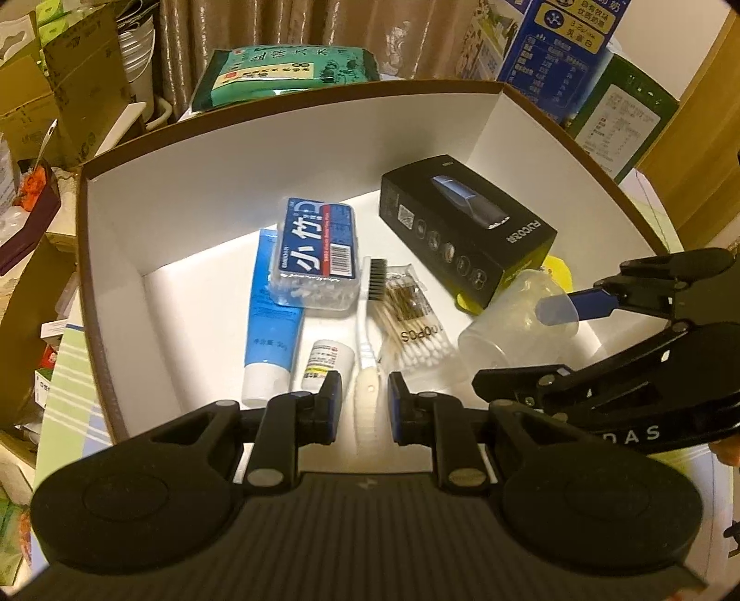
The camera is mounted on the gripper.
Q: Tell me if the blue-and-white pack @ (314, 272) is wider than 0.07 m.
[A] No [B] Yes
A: A
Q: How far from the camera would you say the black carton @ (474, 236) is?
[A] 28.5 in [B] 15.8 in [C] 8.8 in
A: C
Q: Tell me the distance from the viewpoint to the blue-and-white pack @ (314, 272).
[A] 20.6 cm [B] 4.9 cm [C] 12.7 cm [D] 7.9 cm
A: A
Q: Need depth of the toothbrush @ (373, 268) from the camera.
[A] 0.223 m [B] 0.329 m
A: A
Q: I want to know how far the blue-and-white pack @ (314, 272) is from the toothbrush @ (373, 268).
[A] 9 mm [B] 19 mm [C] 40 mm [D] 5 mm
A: C
